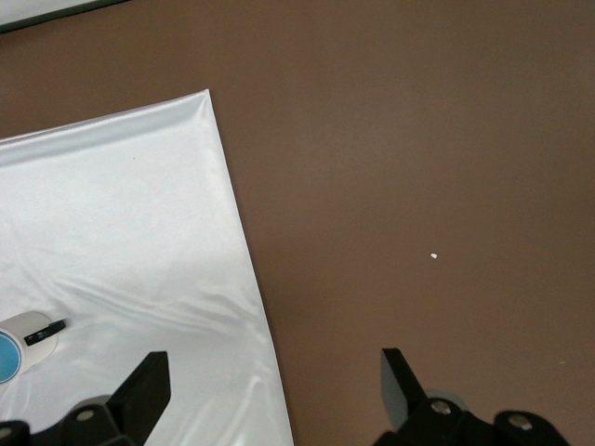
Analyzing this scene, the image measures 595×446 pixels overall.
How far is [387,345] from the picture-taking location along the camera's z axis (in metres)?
0.62

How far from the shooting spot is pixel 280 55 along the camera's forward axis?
582 millimetres

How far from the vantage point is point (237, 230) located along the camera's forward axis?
0.60m

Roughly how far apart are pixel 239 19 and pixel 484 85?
41.4cm

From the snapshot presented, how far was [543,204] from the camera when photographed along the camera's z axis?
59.7cm

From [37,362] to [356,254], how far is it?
1.917 feet

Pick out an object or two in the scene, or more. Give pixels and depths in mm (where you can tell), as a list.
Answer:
- mug (30, 333): 551 mm
- cloth (120, 232): 604 mm
- cup (6, 358)

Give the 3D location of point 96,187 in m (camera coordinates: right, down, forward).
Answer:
(-0.341, -0.063, 0.598)

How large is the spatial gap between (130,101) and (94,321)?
1.242ft

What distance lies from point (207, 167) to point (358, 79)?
286 mm

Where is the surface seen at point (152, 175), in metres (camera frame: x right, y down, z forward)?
(-0.244, -0.082, 0.597)

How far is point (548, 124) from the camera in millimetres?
587

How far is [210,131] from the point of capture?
590 mm

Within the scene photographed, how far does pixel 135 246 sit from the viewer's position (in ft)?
1.99

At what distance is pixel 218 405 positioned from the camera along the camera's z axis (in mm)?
628

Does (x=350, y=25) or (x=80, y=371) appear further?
(x=80, y=371)

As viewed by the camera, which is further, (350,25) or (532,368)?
(532,368)
